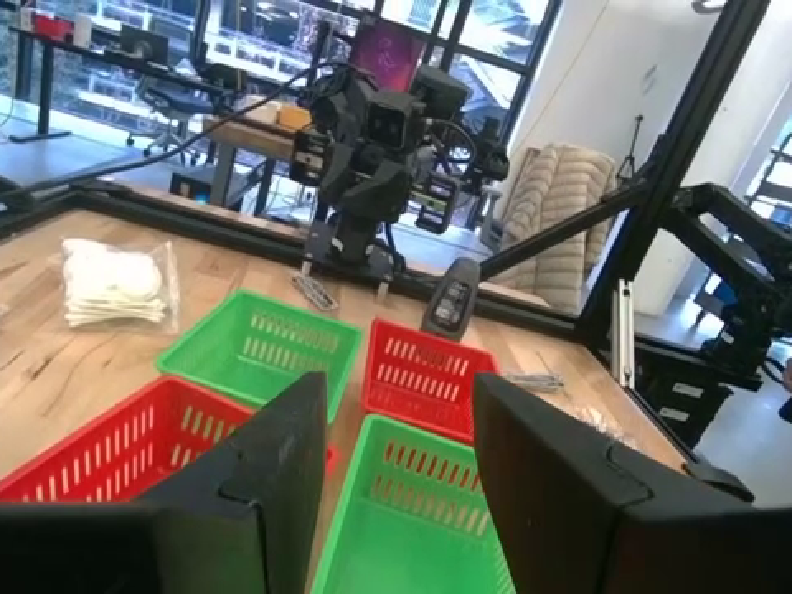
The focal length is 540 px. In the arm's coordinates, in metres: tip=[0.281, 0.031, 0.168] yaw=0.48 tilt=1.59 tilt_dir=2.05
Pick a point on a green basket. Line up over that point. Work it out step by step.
Green basket: at (411, 543)
Going straight down, the gripper lands: below the image
Error right in the image ≈ 0.071 m
Error up in the image ≈ 0.162 m
Image right, in the arm's axes = (cos(yaw), sin(yaw)) = (cos(0.48), sin(0.48)) = (0.887, 0.462)
Image up, in the arm's axes = (-sin(yaw), cos(yaw)) = (-0.462, 0.887)
Move = error right × image right + error up × image up = 0.071 × (0.887, 0.462) + 0.162 × (-0.462, 0.887) = (-0.012, 0.176) m
New position = tip + move = (0.281, 0.031) + (-0.012, 0.176) = (0.269, 0.207) m
Distance to move = √((-0.012)² + 0.176²) = 0.176 m
Lined up before the move (within 0.02 m)? 0.176 ≥ 0.02, so no
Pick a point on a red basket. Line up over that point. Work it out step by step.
Red basket: at (423, 368)
Going straight down, the gripper lands: below the image
Error right in the image ≈ 0.094 m
Error up in the image ≈ 0.359 m
Image right, in the arm's axes = (cos(yaw), sin(yaw)) = (cos(0.48), sin(0.48)) = (0.887, 0.462)
Image up, in the arm's axes = (-sin(yaw), cos(yaw)) = (-0.462, 0.887)
Move = error right × image right + error up × image up = 0.094 × (0.887, 0.462) + 0.359 × (-0.462, 0.887) = (-0.082, 0.362) m
New position = tip + move = (0.281, 0.031) + (-0.082, 0.362) = (0.199, 0.393) m
Distance to move = √((-0.082)² + 0.362²) = 0.371 m
Lined up before the move (within 0.02 m)? 0.371 ≥ 0.02, so no
